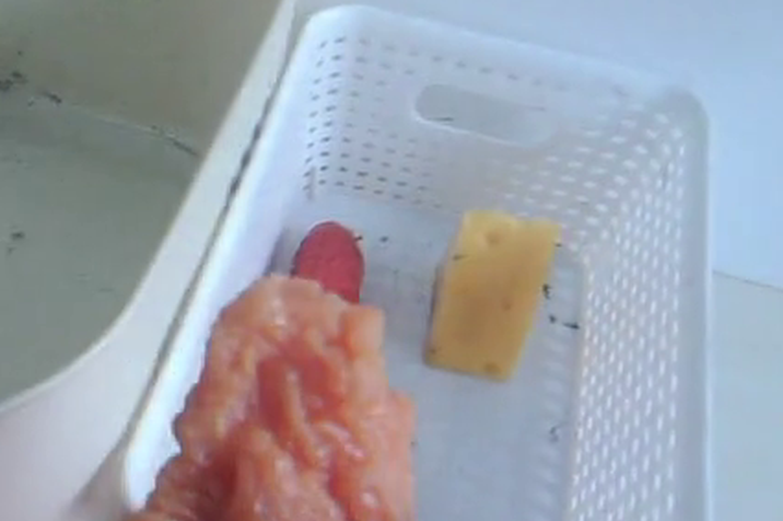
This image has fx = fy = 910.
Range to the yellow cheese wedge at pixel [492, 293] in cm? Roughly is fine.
32

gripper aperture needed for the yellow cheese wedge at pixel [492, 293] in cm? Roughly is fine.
4

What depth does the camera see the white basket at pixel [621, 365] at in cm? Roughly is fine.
31

